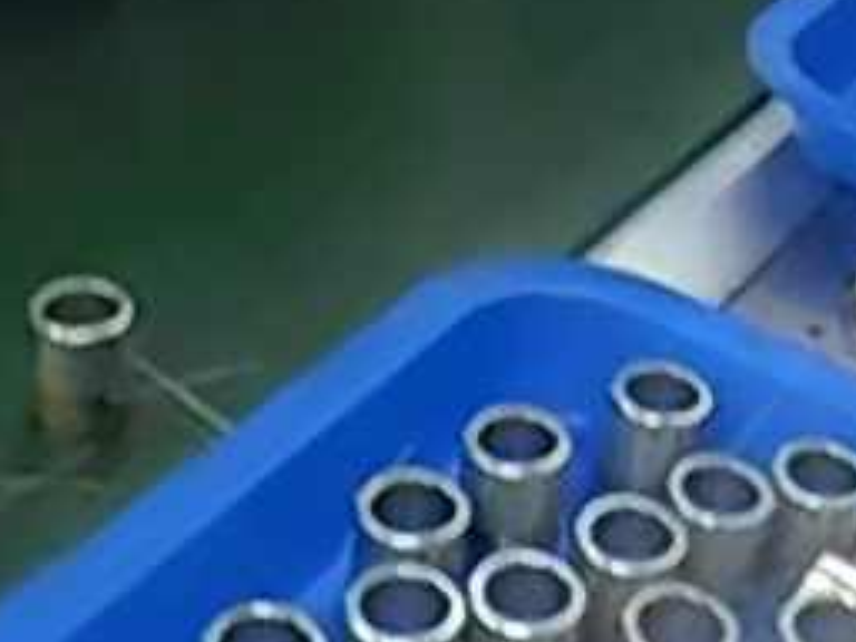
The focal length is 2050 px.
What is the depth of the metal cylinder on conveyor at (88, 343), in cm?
48.8
